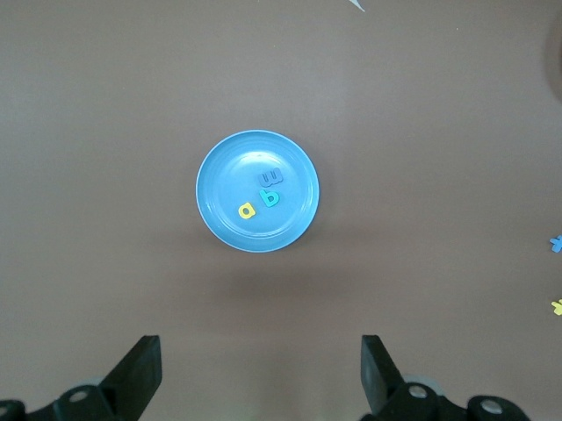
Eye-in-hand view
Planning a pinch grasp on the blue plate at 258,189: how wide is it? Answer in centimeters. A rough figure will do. ~20 centimeters.
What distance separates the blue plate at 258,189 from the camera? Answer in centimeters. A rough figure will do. ~56 centimeters.
